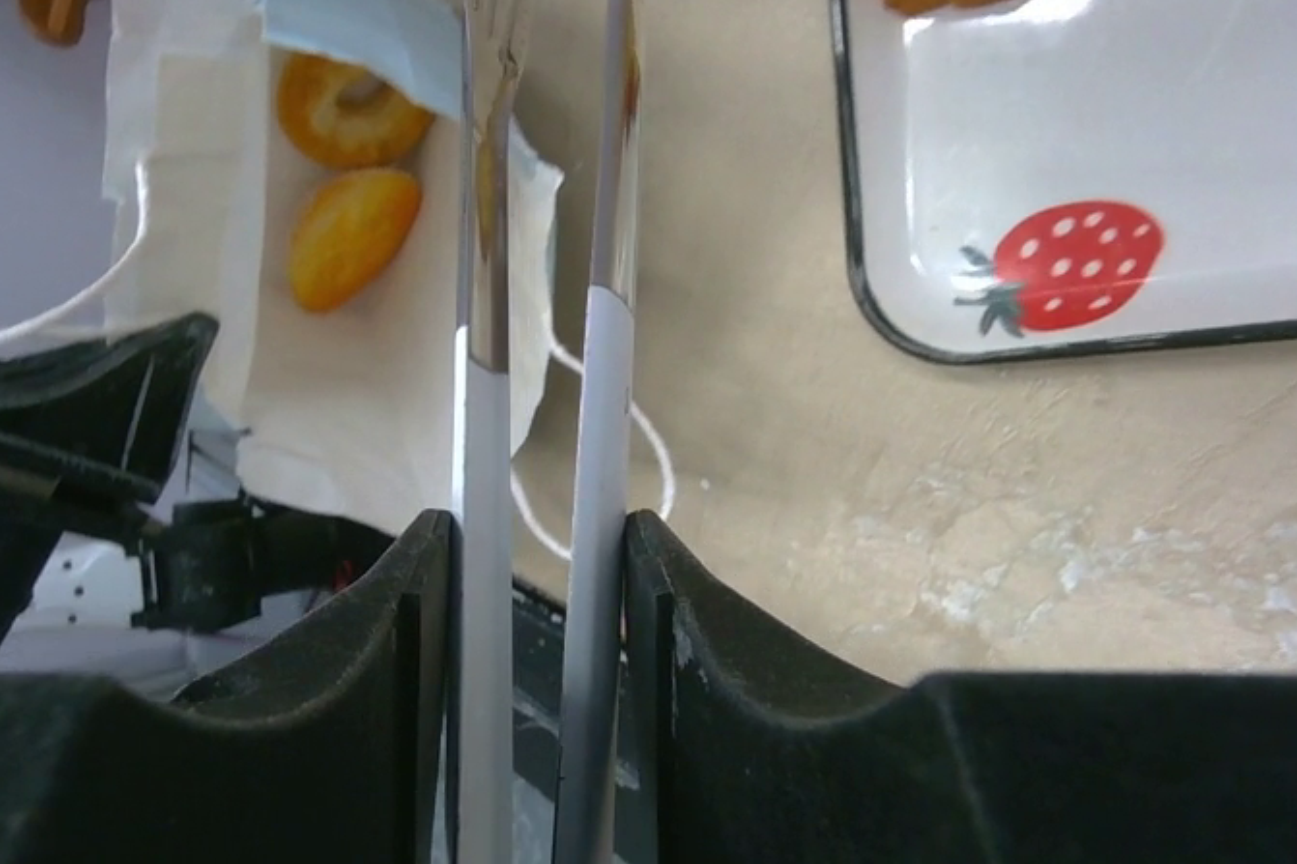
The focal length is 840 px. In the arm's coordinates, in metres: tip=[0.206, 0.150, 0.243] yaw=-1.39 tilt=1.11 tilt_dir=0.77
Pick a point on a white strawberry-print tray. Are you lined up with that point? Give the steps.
White strawberry-print tray: pixel (1098, 126)
Where the gripper would land if lowered straight down: (1019, 450)
Error right in the picture ≈ 0.024 m
Error up in the picture ≈ 0.110 m
Picture right, in the arm's axes = (cos(yaw), sin(yaw)) = (cos(-1.39), sin(-1.39)) = (0.180, -0.984)
Picture up, in the arm's axes = (-sin(yaw), cos(yaw)) = (0.984, 0.180)
Move = error right · picture right + error up · picture up = 0.024 · (0.180, -0.984) + 0.110 · (0.984, 0.180) = (0.113, -0.004) m
Goal = tip + move = (0.206, 0.150) + (0.113, -0.004) = (0.319, 0.146) m
Distance to move = √(0.113² + (-0.004)²) = 0.113 m
Lined up (within 0.02 m)? 0.113 ≥ 0.02, so no
